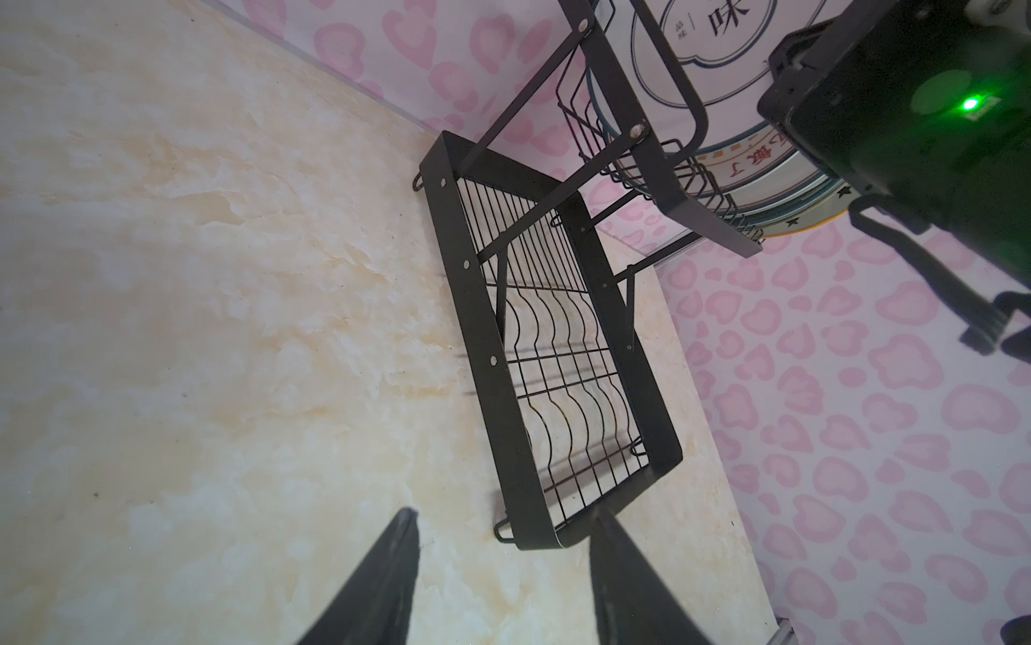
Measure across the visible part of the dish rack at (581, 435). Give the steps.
Actual span ≈ 30.2 cm
Edge pixels: (453, 299), (753, 228)
Apparent span = sqrt((753 - 453)^2 + (299 - 228)^2) = 308 px
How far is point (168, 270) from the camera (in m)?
0.25
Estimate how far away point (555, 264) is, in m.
0.56
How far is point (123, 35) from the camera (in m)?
0.29
